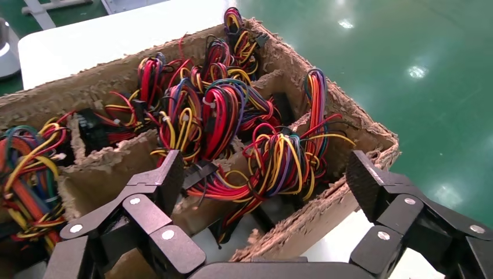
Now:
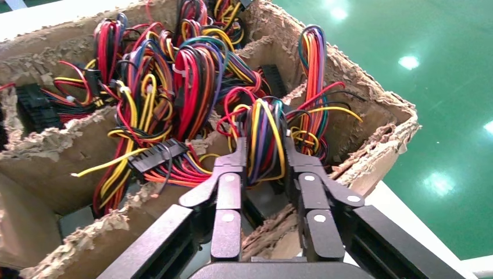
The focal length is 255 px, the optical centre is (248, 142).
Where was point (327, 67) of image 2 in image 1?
[327, 100]
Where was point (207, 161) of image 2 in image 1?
[231, 177]
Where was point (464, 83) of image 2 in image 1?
[468, 96]
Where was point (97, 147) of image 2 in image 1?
[139, 161]
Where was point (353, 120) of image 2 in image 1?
[348, 144]
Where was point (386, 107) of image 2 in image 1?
[375, 135]
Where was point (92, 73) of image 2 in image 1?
[139, 104]
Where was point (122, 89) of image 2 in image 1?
[165, 119]
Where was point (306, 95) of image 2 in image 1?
[310, 124]
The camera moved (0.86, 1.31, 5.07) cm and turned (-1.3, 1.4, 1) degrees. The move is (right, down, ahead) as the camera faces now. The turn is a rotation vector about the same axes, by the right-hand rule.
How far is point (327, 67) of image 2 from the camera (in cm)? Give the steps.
In image 1: (327, 100)
Lens distortion: small
With the camera's turn undone = (327, 100) rotated by (1.3, -1.4, -1) degrees = (320, 93)
Parallax in y = 93 - 67 = 26 px
Pixels from centre = 93 - 142 = -49 px
Depth = (focal length · move down - pixels from centre · move ahead) / parallax = (255 · 1.31 - (-49) · 5.07) / 26 = (334.05 - (-248.43)) / 26 = 582.48 / 26 = 22.4 cm
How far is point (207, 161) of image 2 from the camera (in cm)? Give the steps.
In image 1: (231, 177)
Lens distortion: small
With the camera's turn undone = (231, 177) rotated by (1.3, -1.4, -1) degrees = (225, 172)
Parallax in x = 225 - 207 = 18 px
Pixels from centre = 225 - 248 = -23 px
Depth = (focal length · move right - pixels from centre · move ahead) / parallax = (255 · 0.86 - (-23) · 5.07) / 18 = (219.3 - (-116.61)) / 18 = 335.91 / 18 = 18.7 cm
